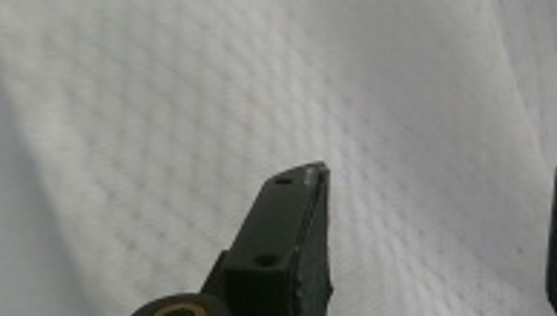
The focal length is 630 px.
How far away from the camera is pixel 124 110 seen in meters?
0.184

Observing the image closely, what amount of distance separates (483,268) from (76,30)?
0.446 feet

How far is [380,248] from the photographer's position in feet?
0.573

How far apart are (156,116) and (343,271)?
0.223ft

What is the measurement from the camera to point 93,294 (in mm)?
157

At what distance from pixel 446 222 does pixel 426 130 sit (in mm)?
30

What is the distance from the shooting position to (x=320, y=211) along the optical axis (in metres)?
0.097

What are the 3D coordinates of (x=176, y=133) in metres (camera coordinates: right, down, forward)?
(-0.028, -0.006, 0.182)

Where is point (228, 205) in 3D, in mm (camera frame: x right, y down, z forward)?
(-13, 13, 174)

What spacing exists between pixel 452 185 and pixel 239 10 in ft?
0.282

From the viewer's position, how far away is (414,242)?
0.177 m

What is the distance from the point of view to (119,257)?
163 millimetres

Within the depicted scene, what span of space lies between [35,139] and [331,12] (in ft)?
0.313

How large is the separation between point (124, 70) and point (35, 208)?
47mm

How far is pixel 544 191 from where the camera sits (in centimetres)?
18.2

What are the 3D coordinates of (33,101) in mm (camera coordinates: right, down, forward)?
(-65, -14, 181)

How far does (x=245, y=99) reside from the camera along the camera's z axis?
19.0cm

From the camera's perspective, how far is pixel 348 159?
0.614 ft
